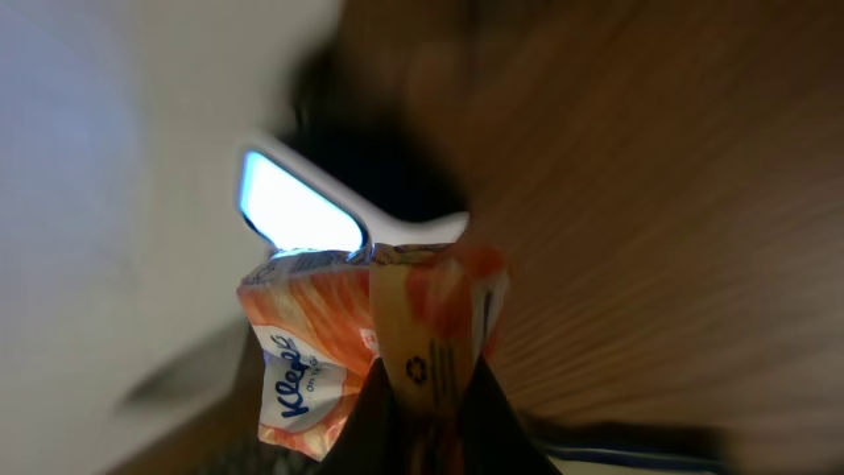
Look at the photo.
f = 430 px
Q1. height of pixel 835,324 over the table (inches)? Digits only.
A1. 0.0

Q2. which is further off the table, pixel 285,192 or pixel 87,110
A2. pixel 87,110

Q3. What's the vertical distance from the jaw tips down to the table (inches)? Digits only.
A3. 6.0

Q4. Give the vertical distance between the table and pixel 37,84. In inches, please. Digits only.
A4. 6.5

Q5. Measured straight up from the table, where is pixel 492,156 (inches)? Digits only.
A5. 0.0

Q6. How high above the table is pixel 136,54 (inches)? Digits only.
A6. 4.9

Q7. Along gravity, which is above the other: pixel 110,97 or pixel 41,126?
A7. pixel 41,126

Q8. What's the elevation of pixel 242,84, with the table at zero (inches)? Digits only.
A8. 2.6

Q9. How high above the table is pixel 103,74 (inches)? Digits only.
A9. 5.5

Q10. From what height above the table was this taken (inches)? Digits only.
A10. 8.0

